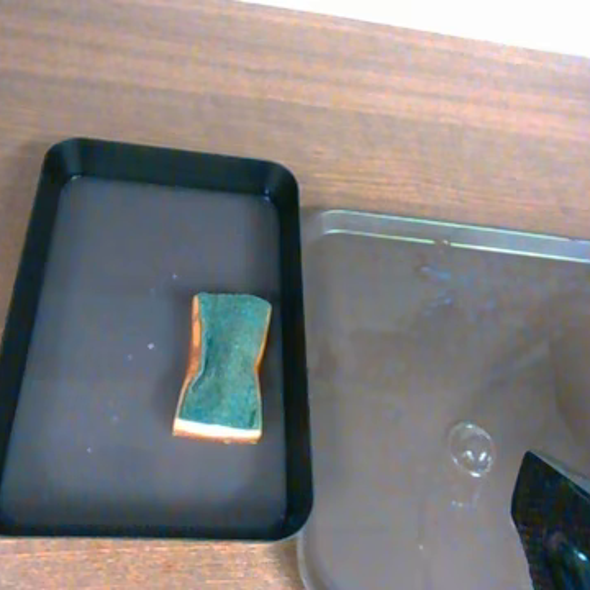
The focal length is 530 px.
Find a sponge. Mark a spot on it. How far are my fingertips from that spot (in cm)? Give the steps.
Where the fingertips would meet: pixel (250, 484), depth ≈ 9.5 cm
Sponge: pixel (218, 402), depth ≈ 32.9 cm
Forward = object depth - fingertip depth = 32.9 - 9.5 = 23.4 cm
Right of the fingertips ≈ -2.2 cm
Down from the fingertips ≈ 3.2 cm
Distance = sqrt(forward^2 + right^2 + down^2) = sqrt(23.4^2 + (-2.2)^2 + 3.2^2) = 23.7 cm
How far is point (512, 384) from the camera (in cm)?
40.7
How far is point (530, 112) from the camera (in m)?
0.573
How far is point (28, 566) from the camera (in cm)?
29.4
